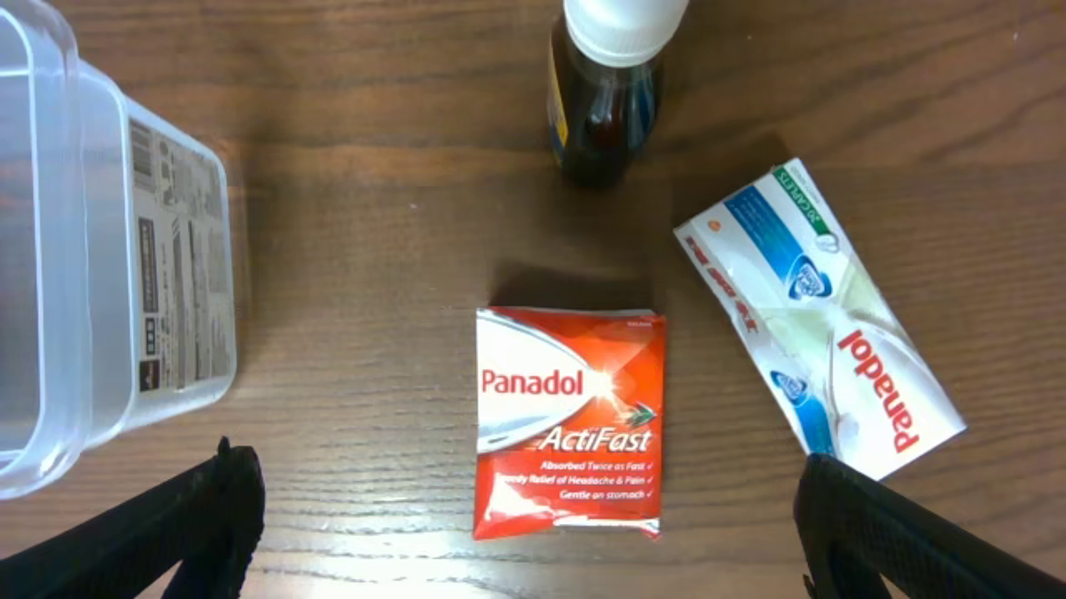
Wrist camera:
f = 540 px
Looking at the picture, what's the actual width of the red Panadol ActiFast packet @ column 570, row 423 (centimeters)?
6.7 cm

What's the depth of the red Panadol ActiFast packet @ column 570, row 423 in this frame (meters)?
0.195 m

